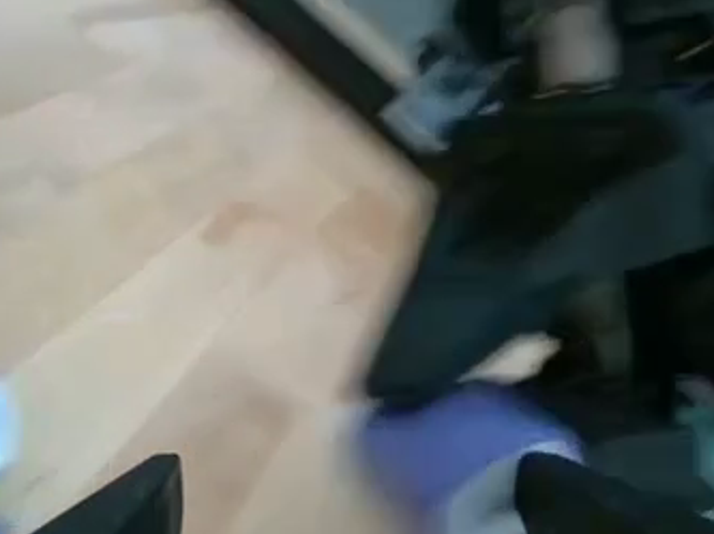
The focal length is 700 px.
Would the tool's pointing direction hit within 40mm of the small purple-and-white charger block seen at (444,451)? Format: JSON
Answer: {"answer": true}
